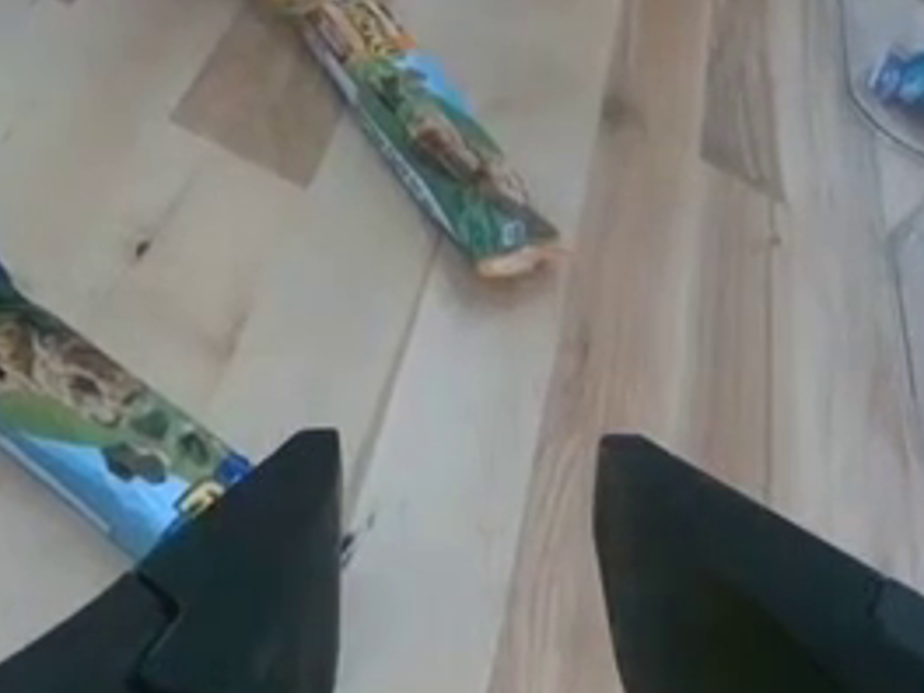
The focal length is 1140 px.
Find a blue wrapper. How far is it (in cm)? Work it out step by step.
Pixel: (124, 453)
Endpoints: (2, 447), (87, 344)
Size in pixels = √((87 - 2)² + (447 - 344)²) = 134 px
Actual size ≈ 2.9 cm
Depth = focal length · actual size / size in pixels = 1140 · 2.9 / 134 = 24.7 cm
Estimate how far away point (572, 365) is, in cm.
34.4
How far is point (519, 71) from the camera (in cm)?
42.7
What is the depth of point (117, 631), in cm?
6.7
